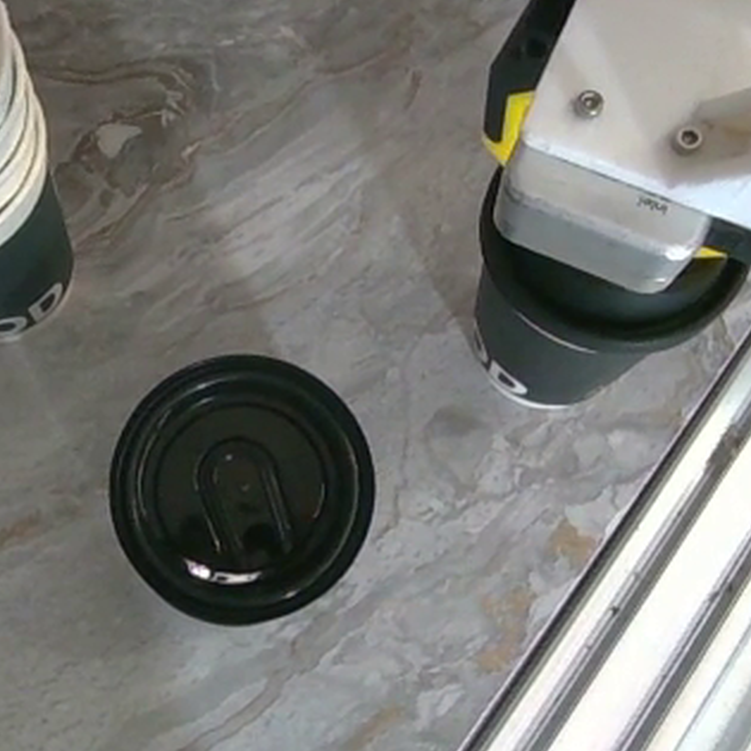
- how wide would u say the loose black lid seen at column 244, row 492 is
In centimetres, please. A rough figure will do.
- Probably around 9 cm.
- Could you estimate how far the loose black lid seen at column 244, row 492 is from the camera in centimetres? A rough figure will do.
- Close to 33 cm.
